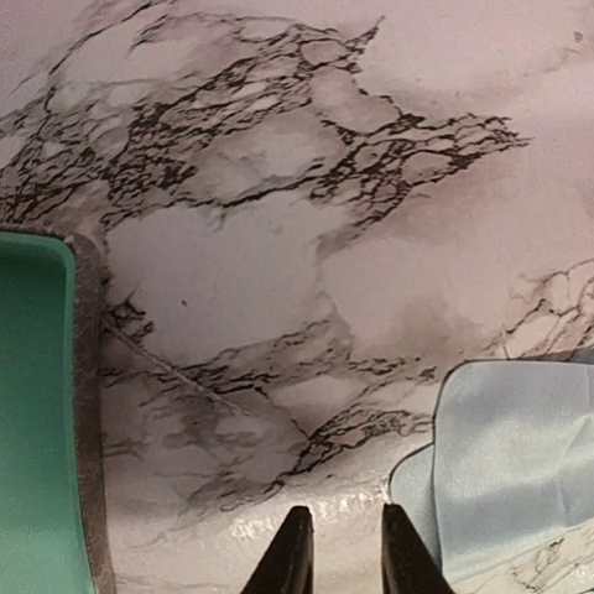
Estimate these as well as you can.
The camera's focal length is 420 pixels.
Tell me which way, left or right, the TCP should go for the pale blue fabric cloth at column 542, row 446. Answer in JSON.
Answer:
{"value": "right"}
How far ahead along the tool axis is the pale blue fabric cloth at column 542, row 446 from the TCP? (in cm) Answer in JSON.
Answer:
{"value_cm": 3.1}
